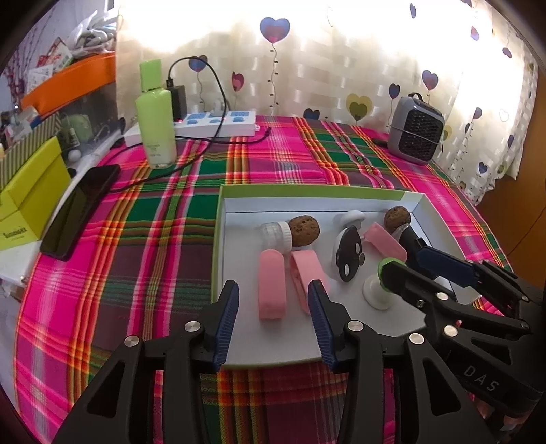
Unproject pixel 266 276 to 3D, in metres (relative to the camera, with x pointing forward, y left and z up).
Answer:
(0.138, 0.004, -0.030)

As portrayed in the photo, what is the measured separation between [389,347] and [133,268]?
0.20 meters

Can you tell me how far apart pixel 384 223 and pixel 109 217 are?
31.1 cm

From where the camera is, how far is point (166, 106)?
20.6cm

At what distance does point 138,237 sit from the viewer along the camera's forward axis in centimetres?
17.8

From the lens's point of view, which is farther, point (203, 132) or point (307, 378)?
point (203, 132)

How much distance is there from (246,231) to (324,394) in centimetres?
15.1

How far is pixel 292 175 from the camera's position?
0.26 m

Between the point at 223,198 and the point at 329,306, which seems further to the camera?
the point at 223,198

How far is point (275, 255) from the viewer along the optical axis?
14.7 centimetres

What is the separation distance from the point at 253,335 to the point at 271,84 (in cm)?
47.3

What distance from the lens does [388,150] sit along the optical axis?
0.36 metres

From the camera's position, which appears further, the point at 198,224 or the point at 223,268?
the point at 198,224

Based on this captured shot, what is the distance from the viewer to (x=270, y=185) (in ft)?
0.61

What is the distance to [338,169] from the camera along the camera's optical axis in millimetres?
283

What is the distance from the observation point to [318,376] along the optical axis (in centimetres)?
11.7

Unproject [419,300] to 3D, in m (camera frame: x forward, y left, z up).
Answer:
(0.089, -0.080, -0.037)

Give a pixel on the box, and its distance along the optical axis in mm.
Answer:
(307, 196), 200 mm
